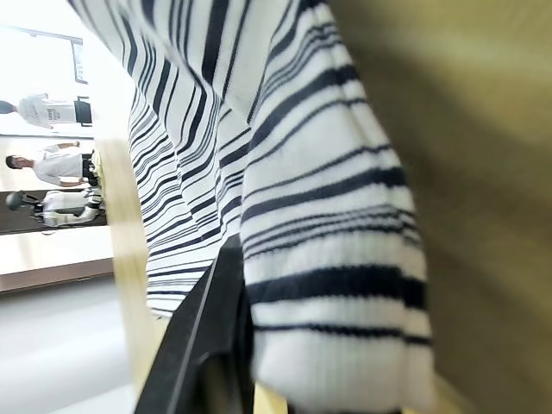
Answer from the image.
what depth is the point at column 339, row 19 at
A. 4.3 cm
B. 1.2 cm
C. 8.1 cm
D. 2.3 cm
C. 8.1 cm
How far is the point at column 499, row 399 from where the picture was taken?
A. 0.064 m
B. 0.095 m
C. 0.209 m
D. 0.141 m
A. 0.064 m
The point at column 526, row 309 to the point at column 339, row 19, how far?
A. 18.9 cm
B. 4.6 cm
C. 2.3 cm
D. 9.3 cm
D. 9.3 cm
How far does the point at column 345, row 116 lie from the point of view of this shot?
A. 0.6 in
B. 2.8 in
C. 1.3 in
B. 2.8 in
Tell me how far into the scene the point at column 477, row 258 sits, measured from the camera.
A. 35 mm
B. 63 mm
B. 63 mm
